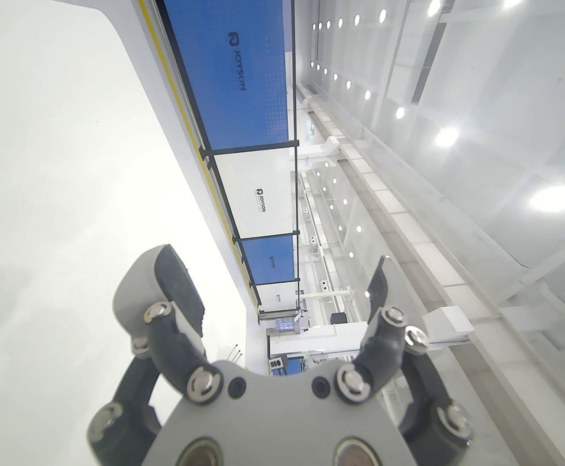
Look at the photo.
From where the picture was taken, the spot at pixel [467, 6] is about 2.63 metres away.
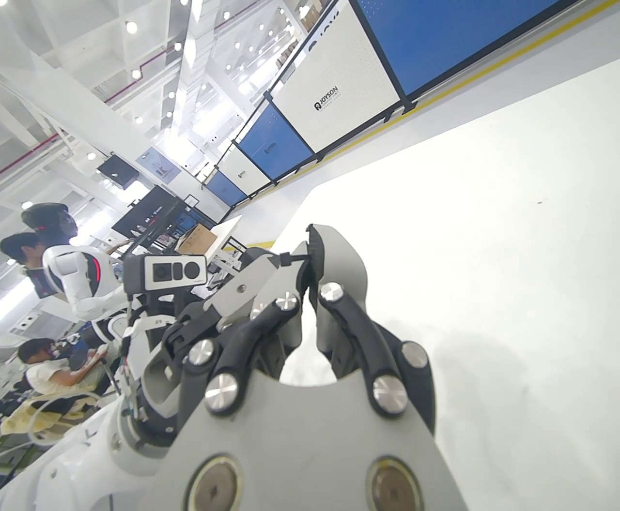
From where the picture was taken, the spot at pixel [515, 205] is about 0.24 metres away.
